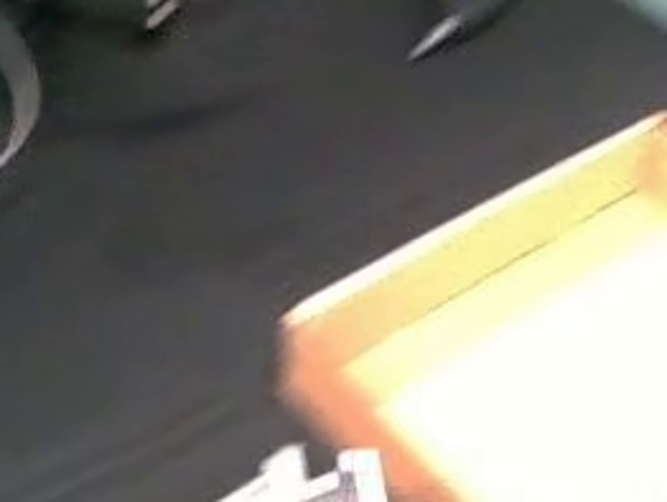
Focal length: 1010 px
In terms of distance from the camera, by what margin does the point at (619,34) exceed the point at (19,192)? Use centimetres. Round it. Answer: around 13 centimetres
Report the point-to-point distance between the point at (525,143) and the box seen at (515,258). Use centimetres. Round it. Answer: around 8 centimetres
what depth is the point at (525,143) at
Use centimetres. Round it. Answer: around 48 centimetres
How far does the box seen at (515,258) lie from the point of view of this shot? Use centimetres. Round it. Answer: around 41 centimetres
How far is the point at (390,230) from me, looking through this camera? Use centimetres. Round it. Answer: around 42 centimetres
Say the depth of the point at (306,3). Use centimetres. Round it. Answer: around 55 centimetres
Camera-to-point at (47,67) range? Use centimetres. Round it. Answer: around 48 centimetres
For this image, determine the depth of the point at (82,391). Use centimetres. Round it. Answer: around 35 centimetres
